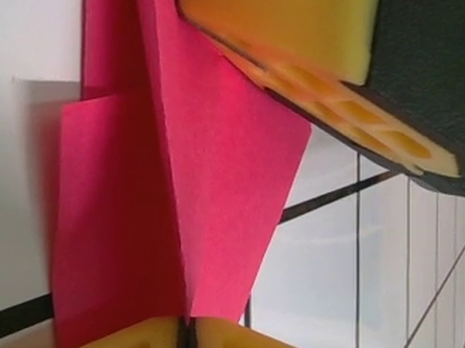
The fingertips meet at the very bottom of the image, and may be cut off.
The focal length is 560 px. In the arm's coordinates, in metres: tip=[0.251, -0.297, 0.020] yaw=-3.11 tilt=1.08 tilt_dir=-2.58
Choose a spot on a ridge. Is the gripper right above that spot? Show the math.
Ridge: at (153, 79)
Going straight down, the gripper lands at: (120, 328)
Gap right in the image ~ 0.001 m
Gap up in the image ~ 0.045 m
Image right, in the arm's axes = (cos(yaw), sin(yaw)) = (cos(-3.11), sin(-3.11)) = (-1.000, -0.032)
Image up, in the arm's axes = (-sin(yaw), cos(yaw)) = (0.032, -1.000)
Move = gap right * image right + gap up * image up = 0.001 * (-1.000, -0.032) + 0.045 * (0.032, -1.000) = (0.000, -0.045) m
New position = tip + move = (0.251, -0.297) + (0.000, -0.045) = (0.251, -0.342) m
Length of the move = sqrt(0.000**2 + (-0.045)**2) = 0.045 m
Lined up (within 0.02 m)? 0.045 >= 0.02, so no
